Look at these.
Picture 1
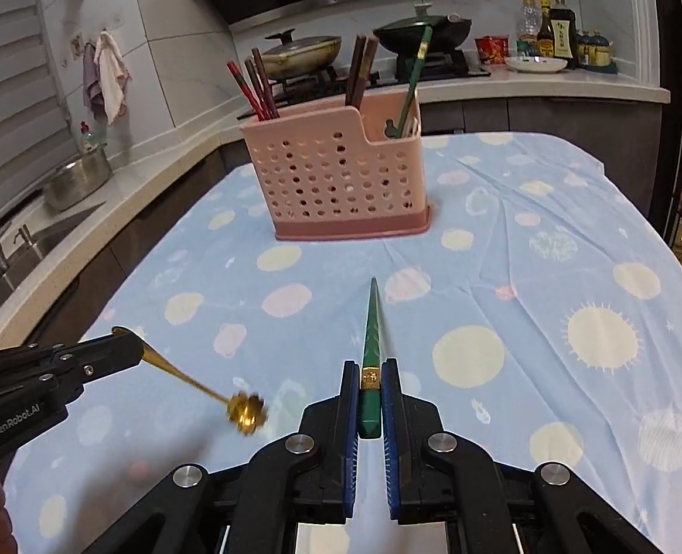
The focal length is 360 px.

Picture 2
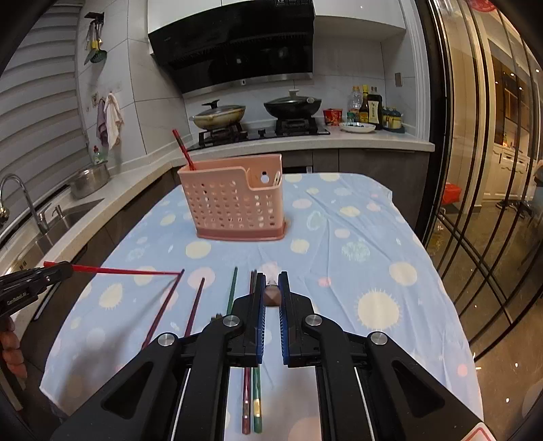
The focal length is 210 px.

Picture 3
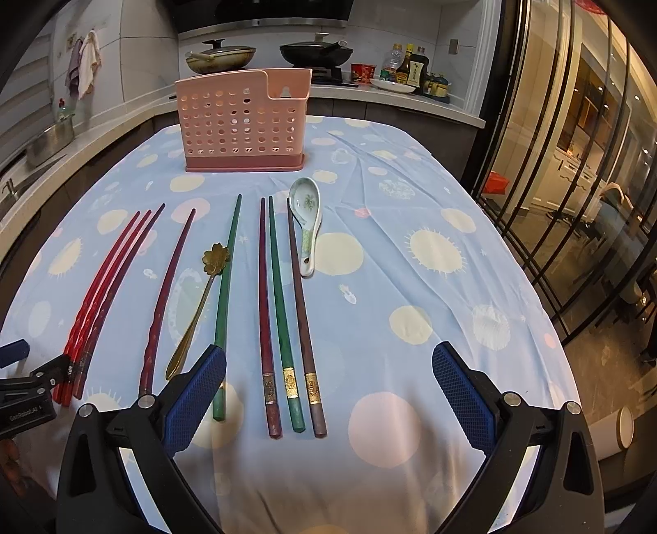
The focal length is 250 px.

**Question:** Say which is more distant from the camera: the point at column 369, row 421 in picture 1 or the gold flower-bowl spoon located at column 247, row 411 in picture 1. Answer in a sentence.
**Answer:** I think the gold flower-bowl spoon located at column 247, row 411 in picture 1.

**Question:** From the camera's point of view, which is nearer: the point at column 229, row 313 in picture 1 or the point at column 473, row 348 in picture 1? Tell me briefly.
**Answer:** Should be the point at column 473, row 348 in picture 1.

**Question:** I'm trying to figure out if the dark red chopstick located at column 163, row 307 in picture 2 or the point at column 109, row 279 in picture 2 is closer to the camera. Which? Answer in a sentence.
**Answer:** That would be the dark red chopstick located at column 163, row 307 in picture 2.

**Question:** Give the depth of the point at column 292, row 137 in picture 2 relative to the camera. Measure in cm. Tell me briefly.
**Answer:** About 91.4 cm from the camera.

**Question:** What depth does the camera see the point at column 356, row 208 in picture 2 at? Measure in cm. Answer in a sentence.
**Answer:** The camera is 45.7 cm from the point at column 356, row 208 in picture 2.

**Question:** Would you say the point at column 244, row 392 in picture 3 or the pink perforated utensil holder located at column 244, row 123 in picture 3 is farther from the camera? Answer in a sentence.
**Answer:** The pink perforated utensil holder located at column 244, row 123 in picture 3 is the farther one.

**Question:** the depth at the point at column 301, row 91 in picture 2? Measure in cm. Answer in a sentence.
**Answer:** It's about 118.7 cm away.

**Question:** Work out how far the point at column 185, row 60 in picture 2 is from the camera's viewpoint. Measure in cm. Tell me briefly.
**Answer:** 88.0 cm from the camera.

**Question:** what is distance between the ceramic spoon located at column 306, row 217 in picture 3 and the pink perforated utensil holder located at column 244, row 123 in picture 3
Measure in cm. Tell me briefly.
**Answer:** Estimated: 16.4 cm.

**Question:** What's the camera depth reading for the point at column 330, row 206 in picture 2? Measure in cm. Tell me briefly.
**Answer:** Depth: 46.9 cm.

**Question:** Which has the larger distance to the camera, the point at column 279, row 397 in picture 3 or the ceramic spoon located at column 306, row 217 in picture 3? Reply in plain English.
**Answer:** Farther: the ceramic spoon located at column 306, row 217 in picture 3

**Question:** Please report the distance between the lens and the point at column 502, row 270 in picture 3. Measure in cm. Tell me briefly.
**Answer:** Around 24.1 cm.

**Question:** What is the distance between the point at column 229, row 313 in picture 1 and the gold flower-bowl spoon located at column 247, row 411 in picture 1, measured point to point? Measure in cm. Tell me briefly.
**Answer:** Approximately 12.6 cm.

